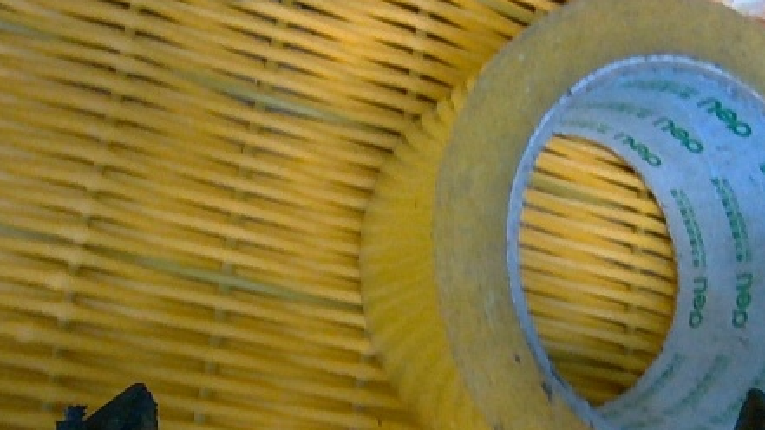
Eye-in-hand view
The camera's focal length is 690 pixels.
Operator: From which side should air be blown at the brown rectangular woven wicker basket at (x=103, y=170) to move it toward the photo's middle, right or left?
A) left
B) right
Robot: A
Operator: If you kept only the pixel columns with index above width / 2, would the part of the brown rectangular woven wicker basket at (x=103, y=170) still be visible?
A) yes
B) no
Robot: B
